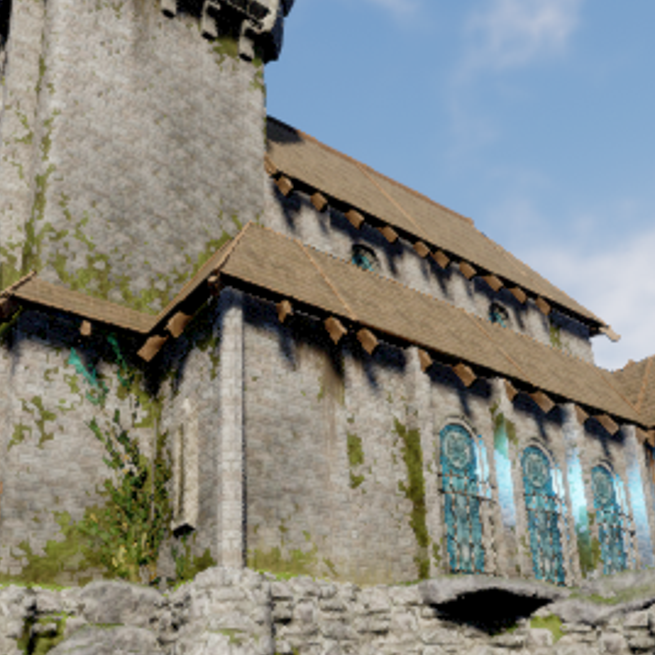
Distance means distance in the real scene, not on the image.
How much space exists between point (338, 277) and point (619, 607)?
1001 centimetres

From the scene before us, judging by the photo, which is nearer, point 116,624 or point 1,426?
point 116,624

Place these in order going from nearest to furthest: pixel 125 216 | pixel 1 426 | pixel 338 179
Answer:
pixel 1 426 < pixel 125 216 < pixel 338 179

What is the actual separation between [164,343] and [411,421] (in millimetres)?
5810

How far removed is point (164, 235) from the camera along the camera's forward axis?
19.8 meters

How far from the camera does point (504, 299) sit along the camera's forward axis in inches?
1101

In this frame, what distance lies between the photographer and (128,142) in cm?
2031

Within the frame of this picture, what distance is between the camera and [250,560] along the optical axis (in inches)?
543

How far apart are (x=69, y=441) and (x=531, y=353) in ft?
45.6

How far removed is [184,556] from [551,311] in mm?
17964

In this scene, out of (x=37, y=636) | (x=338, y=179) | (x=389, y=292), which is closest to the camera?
(x=37, y=636)

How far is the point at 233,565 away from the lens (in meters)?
13.3

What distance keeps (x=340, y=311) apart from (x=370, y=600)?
20.7 ft

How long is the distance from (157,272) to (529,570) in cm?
1129

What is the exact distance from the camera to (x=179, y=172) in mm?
20944

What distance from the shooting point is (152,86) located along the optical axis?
21.6m

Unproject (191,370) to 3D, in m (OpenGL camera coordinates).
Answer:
(-2.82, -1.01, -16.47)

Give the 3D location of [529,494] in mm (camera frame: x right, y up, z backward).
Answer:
(5122, -4310, -19322)

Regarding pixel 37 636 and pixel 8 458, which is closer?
pixel 37 636

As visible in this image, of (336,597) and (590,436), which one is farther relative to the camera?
(590,436)

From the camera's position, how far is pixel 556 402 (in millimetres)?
21670

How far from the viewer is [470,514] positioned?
1807 centimetres

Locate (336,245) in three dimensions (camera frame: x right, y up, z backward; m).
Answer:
(0.26, 2.12, -23.54)
